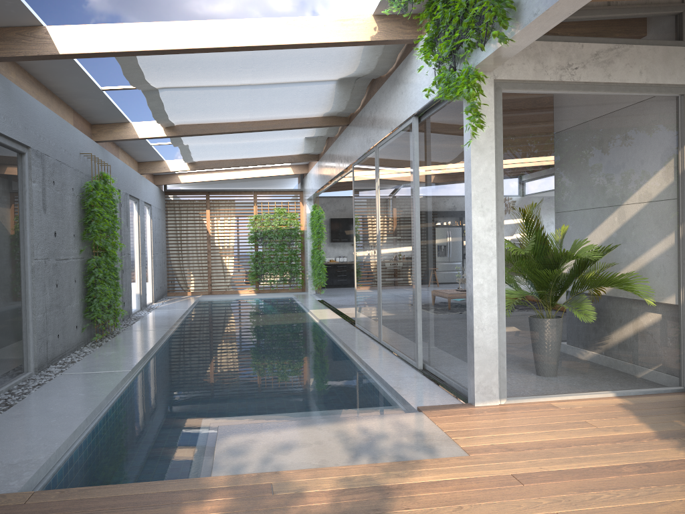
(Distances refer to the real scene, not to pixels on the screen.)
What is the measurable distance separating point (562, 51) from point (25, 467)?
4.98 m

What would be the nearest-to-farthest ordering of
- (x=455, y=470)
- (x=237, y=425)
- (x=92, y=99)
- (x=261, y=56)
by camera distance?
1. (x=455, y=470)
2. (x=237, y=425)
3. (x=261, y=56)
4. (x=92, y=99)

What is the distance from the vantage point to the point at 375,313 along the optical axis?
27.8ft

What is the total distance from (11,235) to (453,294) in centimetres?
448

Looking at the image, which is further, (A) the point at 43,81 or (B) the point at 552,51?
(A) the point at 43,81

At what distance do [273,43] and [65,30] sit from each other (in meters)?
1.91

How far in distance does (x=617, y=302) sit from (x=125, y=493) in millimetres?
4086

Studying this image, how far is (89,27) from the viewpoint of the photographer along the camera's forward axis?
217 inches

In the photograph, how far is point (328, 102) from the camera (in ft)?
29.4

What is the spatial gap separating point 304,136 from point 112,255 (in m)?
4.28

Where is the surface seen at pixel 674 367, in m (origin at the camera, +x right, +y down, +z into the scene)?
(2.90, 0.96, 5.17)

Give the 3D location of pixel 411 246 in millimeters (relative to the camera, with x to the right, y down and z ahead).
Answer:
(762, -115, 6596)

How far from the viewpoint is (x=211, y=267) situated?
697 inches

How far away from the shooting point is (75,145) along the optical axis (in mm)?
8218

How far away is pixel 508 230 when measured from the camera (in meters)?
4.91

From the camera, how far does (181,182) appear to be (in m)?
16.2

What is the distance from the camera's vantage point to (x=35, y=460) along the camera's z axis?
3.81 m

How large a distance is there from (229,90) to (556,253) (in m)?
5.12

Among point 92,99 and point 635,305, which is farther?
point 92,99

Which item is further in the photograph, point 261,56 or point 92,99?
point 92,99

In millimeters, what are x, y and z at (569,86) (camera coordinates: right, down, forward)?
(1890, -1422, 4936)

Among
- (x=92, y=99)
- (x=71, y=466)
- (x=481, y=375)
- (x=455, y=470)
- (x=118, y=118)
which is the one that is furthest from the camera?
(x=118, y=118)

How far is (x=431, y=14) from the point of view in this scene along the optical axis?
5.10 metres
